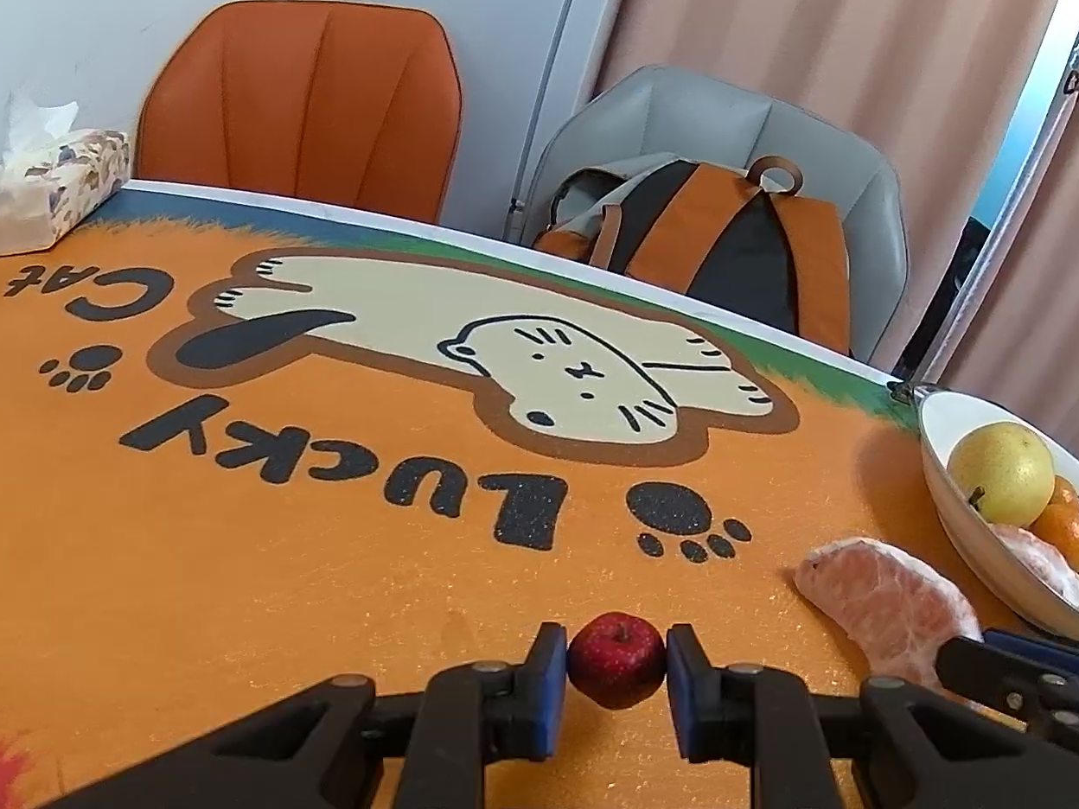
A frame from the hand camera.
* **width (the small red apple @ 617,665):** 2 centimetres
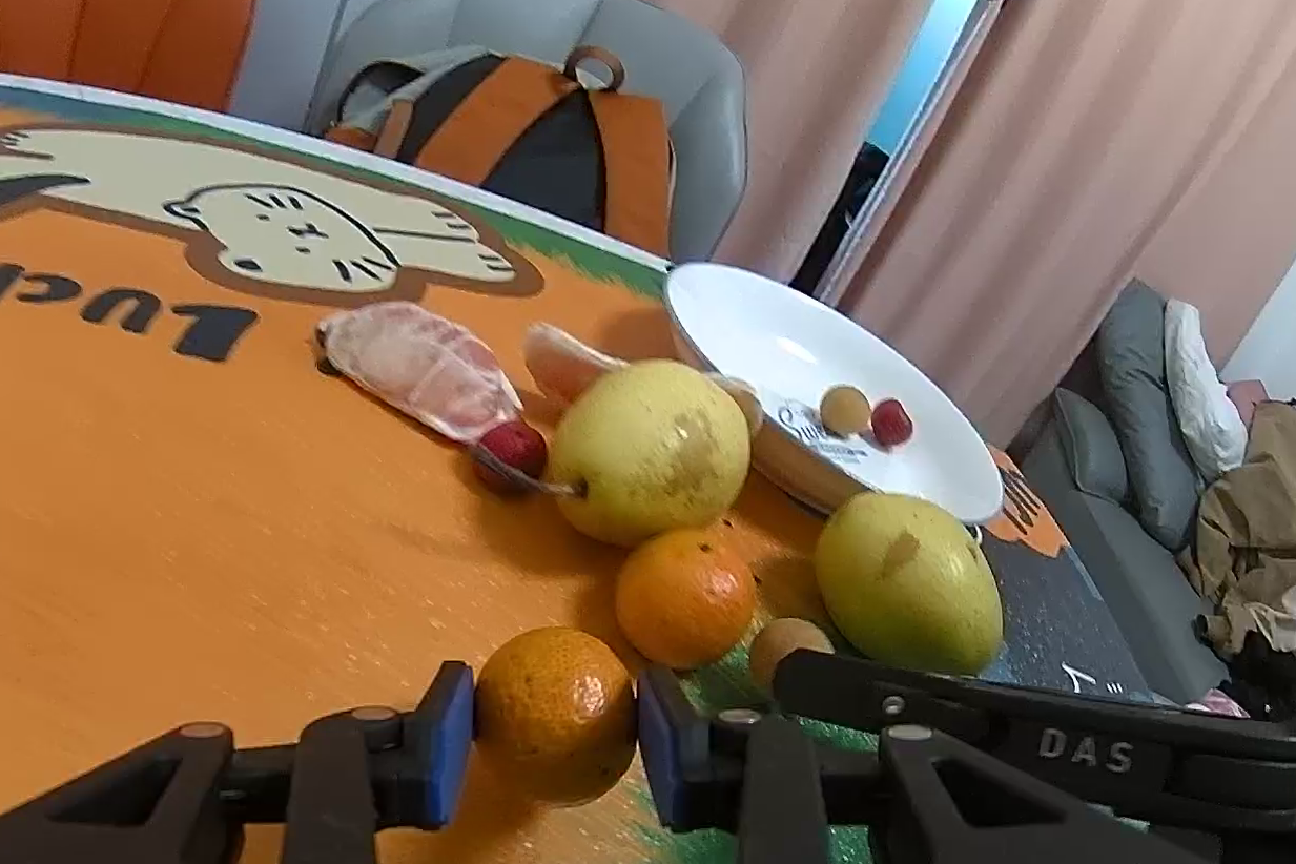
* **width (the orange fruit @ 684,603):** 4 centimetres
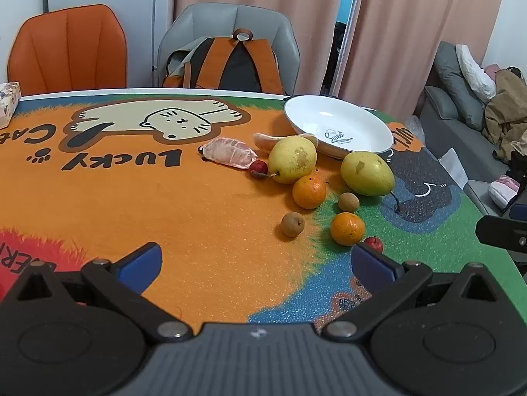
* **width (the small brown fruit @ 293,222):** 3 centimetres
